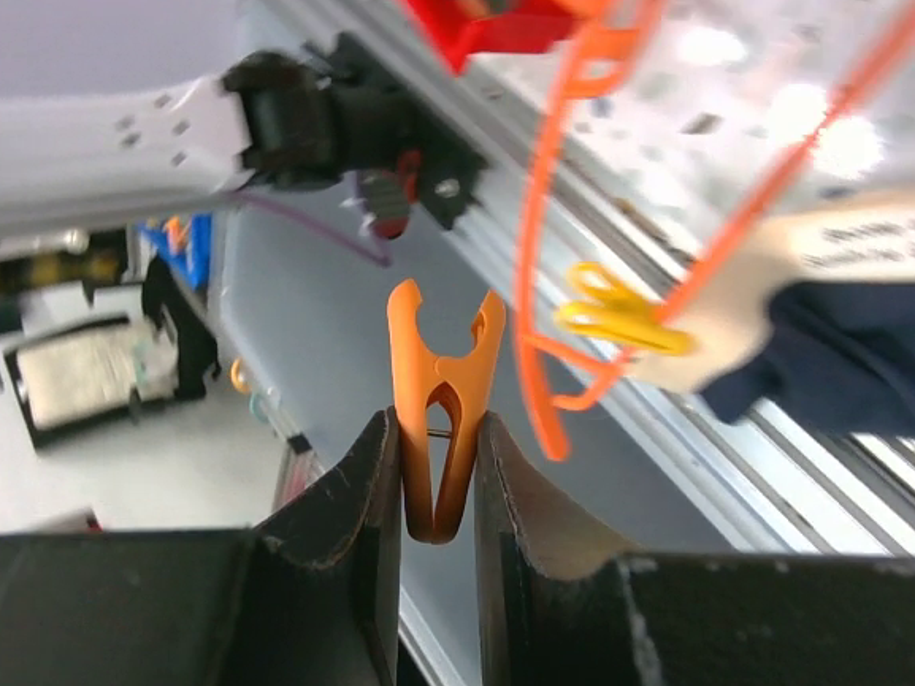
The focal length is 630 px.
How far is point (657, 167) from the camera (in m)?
0.344
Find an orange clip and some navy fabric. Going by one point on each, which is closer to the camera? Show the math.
Orange clip: pixel (427, 377), depth ~ 13.1 cm
Navy fabric: pixel (850, 357), depth ~ 27.2 cm
Comparison: 13.1 < 27.2
Closer to the camera: orange clip
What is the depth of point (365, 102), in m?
0.455
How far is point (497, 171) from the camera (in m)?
0.440
